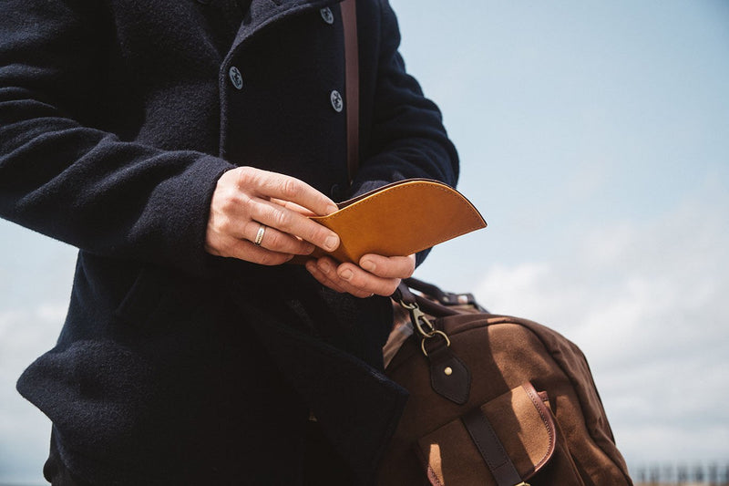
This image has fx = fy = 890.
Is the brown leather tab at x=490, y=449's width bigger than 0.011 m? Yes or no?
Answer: yes
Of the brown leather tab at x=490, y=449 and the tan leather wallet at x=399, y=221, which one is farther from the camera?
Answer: the brown leather tab
